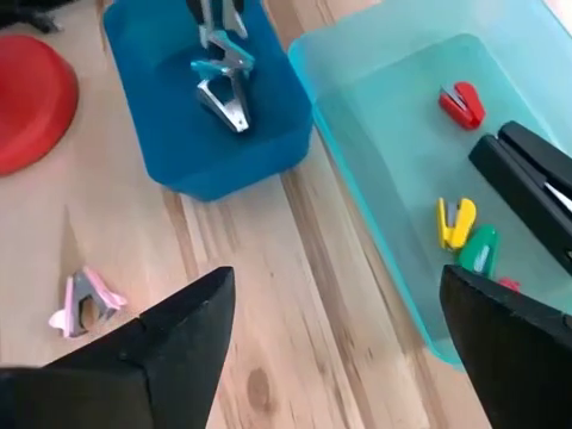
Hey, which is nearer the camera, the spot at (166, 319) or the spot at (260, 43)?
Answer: The spot at (166, 319) is closer.
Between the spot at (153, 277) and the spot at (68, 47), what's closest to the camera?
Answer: The closer one is the spot at (153, 277).
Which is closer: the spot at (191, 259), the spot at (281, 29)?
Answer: the spot at (191, 259)
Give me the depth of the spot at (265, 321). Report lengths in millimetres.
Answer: 304 mm.
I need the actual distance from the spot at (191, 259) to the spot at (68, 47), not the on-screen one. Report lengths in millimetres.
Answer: Somewhere around 287 mm.
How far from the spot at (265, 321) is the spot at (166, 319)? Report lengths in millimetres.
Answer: About 239 mm apart.
